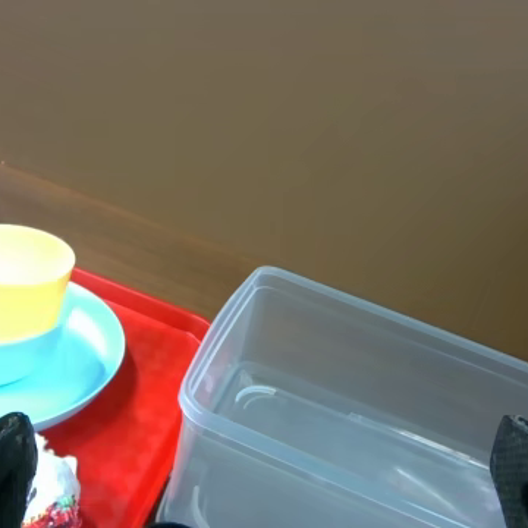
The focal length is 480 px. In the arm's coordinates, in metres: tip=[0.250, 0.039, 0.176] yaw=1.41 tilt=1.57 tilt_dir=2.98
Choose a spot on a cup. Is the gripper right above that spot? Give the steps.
Cup: pixel (9, 261)
Where the gripper would land: below the picture
Gap right in the picture: about -0.140 m
Gap up in the picture: about 0.203 m
Picture right, in the arm's axes = (cos(yaw), sin(yaw)) = (cos(1.41), sin(1.41)) = (0.160, 0.987)
Picture up, in the arm's axes = (-sin(yaw), cos(yaw)) = (-0.987, 0.160)
Move = gap right * picture right + gap up * picture up = -0.140 * (0.160, 0.987) + 0.203 * (-0.987, 0.160) = (-0.223, -0.106) m
Target = tip + move = (0.250, 0.039) + (-0.223, -0.106) = (0.027, -0.067) m
Distance to move = sqrt((-0.223)^2 + (-0.106)^2) = 0.247 m
Lined up (within 0.02 m)? 0.247 >= 0.02, so no
